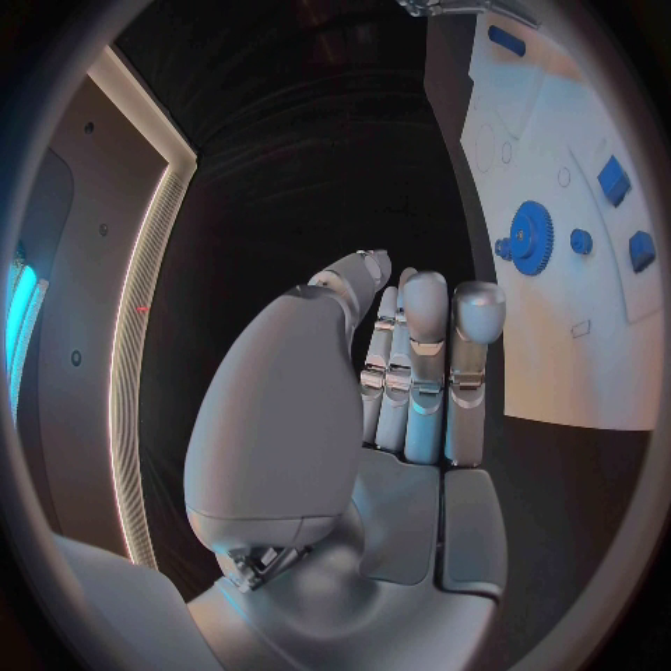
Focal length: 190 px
If I'm looking through this camera, how far away is point <308, 174> in m?
0.781
Point <269, 158> — depth in m?
0.864
How much distance separates the camera from point <179, 255> in m?
0.977
